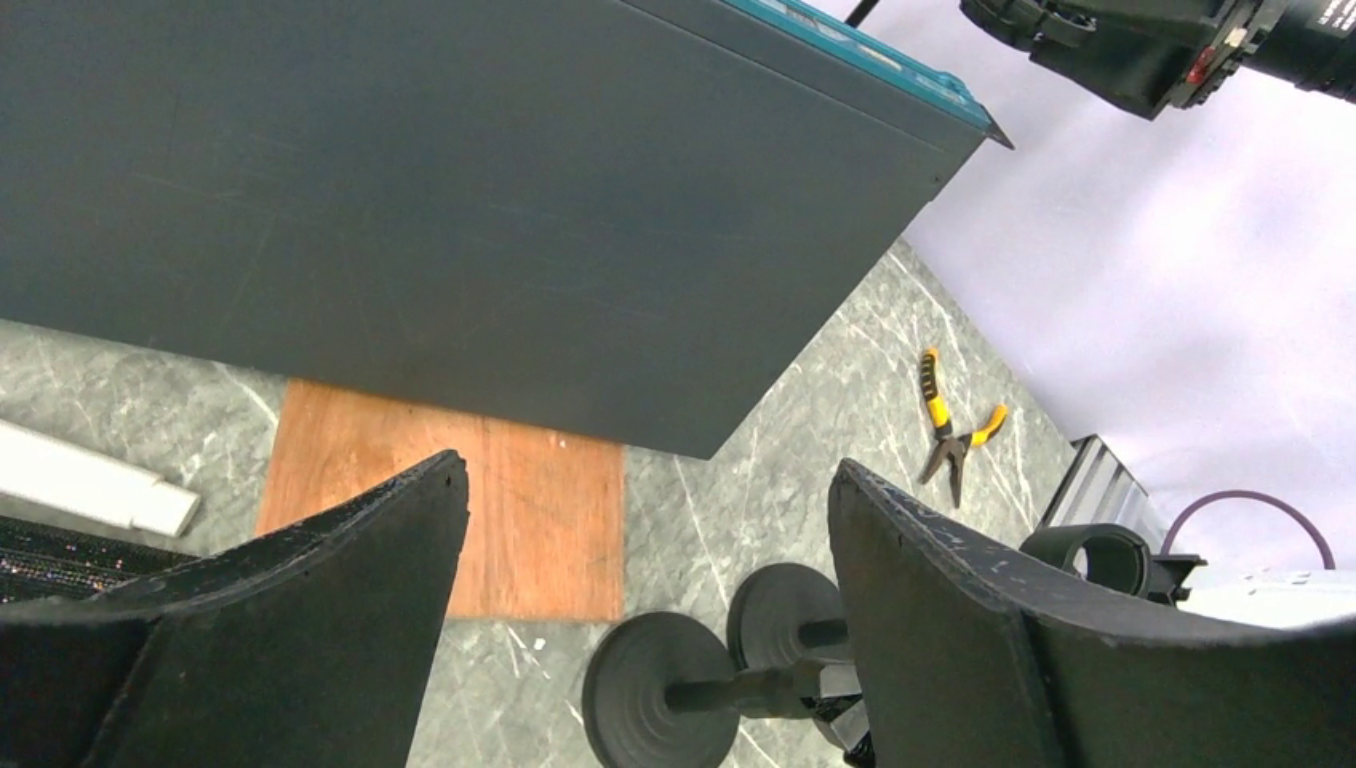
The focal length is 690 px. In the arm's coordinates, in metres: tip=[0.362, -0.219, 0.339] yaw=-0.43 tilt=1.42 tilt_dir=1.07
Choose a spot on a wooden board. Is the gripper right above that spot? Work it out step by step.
Wooden board: at (539, 572)
Spot straight below the gripper: (430, 658)
Error right in the picture ≈ 0.056 m
Error up in the picture ≈ 0.054 m
Picture right, in the arm's axes = (cos(yaw), sin(yaw)) = (cos(-0.43), sin(-0.43)) = (0.909, -0.417)
Picture up, in the arm's axes = (-sin(yaw), cos(yaw)) = (0.417, 0.909)
Move = error right × picture right + error up × picture up = 0.056 × (0.909, -0.417) + 0.054 × (0.417, 0.909) = (0.073, 0.026) m
Goal = tip + move = (0.362, -0.219) + (0.073, 0.026) = (0.435, -0.193) m
Distance to move = √(0.073² + 0.026²) = 0.077 m
Lined up (within 0.02 m)? 0.077 ≥ 0.02, so no
